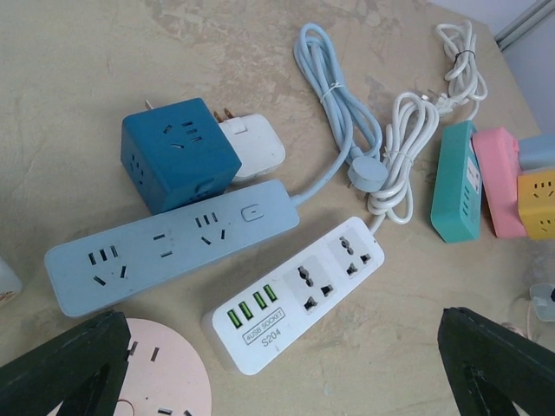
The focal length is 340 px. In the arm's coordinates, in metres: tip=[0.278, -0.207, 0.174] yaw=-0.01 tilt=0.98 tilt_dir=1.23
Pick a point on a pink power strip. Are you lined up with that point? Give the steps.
Pink power strip: at (496, 147)
Where the gripper would land, going straight down: (187, 353)
Gap right in the image: about 0.318 m
Gap up in the image: about 0.222 m
Image right, in the arm's axes = (cos(yaw), sin(yaw)) = (cos(-0.01), sin(-0.01)) = (1.000, -0.010)
Image up, in the arm's axes = (-sin(yaw), cos(yaw)) = (0.010, 1.000)
Move = gap right * image right + gap up * image up = 0.318 * (1.000, -0.010) + 0.222 * (0.010, 1.000) = (0.320, 0.219) m
New position = tip + move = (0.278, -0.207) + (0.320, 0.219) = (0.598, 0.012) m
Length of the move = sqrt(0.320^2 + 0.219^2) = 0.388 m
Lined up (within 0.02 m)? 0.388 >= 0.02, so no
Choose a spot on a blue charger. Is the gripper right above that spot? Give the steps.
Blue charger: at (179, 160)
Where the gripper would land, going straight down: (187, 353)
Gap right in the image: about -0.024 m
Gap up in the image: about 0.112 m
Image right, in the arm's axes = (cos(yaw), sin(yaw)) = (cos(-0.01), sin(-0.01)) = (1.000, -0.010)
Image up, in the arm's axes = (-sin(yaw), cos(yaw)) = (0.010, 1.000)
Move = gap right * image right + gap up * image up = -0.024 * (1.000, -0.010) + 0.112 * (0.010, 1.000) = (-0.023, 0.112) m
New position = tip + move = (0.278, -0.207) + (-0.023, 0.112) = (0.255, -0.095) m
Length of the move = sqrt((-0.023)^2 + 0.112^2) = 0.114 m
Lined up (within 0.02 m)? 0.114 >= 0.02, so no
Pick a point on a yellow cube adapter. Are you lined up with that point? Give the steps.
Yellow cube adapter: at (536, 186)
Where the gripper would land, going straight down: (187, 353)
Gap right in the image: about 0.368 m
Gap up in the image: about 0.182 m
Image right, in the arm's axes = (cos(yaw), sin(yaw)) = (cos(-0.01), sin(-0.01)) = (1.000, -0.010)
Image up, in the arm's axes = (-sin(yaw), cos(yaw)) = (0.010, 1.000)
Move = gap right * image right + gap up * image up = 0.368 * (1.000, -0.010) + 0.182 * (0.010, 1.000) = (0.370, 0.178) m
New position = tip + move = (0.278, -0.207) + (0.370, 0.178) = (0.648, -0.029) m
Length of the move = sqrt(0.370^2 + 0.178^2) = 0.411 m
Lined up (within 0.02 m)? 0.411 >= 0.02, so no
